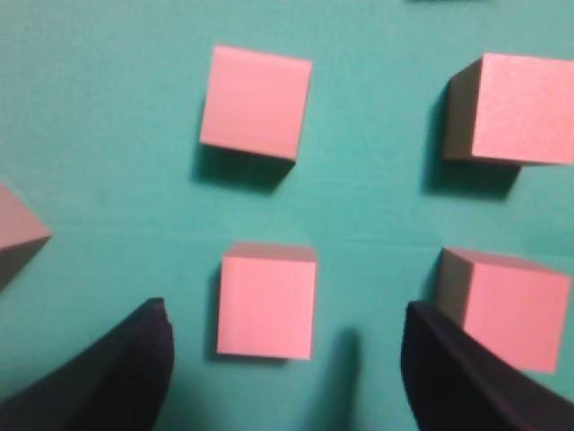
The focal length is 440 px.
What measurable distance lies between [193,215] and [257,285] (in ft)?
0.145

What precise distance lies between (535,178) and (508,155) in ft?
0.124

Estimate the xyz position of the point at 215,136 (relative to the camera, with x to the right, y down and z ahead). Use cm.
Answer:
(-2.2, -1.9, 13.5)

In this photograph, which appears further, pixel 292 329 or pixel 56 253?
pixel 56 253

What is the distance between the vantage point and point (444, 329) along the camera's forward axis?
0.097 m

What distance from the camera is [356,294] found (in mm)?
166

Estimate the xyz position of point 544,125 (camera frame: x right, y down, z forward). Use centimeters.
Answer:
(7.6, -2.2, 13.1)

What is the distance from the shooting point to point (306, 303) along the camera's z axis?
0.136 metres

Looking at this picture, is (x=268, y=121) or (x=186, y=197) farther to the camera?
(x=186, y=197)

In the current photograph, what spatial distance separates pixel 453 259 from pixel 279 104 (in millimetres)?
79

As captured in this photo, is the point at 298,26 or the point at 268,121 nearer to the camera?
the point at 268,121

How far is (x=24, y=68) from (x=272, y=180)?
101 millimetres

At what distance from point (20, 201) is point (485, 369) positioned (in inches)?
6.47

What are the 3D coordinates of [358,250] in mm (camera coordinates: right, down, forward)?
(26, 19, 165)

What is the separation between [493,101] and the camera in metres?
0.131

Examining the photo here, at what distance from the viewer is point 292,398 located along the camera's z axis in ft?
0.556

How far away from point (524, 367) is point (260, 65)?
0.122 meters

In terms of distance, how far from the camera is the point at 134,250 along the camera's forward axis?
167 mm

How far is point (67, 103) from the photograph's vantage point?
0.539 feet

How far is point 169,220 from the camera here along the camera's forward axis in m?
0.166

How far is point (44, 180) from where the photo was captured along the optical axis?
0.166 meters
